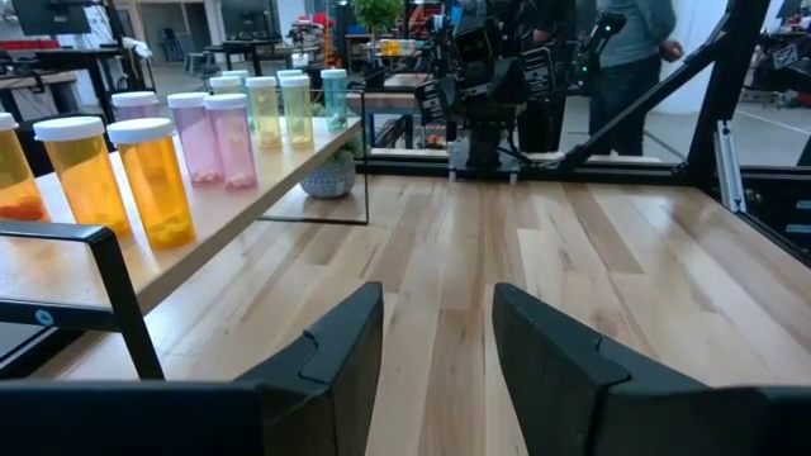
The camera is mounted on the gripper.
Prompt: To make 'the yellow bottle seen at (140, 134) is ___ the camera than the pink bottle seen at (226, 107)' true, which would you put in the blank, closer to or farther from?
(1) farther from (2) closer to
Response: (2) closer to

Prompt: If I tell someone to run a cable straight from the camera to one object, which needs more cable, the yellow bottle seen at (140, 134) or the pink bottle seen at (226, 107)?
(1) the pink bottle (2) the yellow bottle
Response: (1) the pink bottle

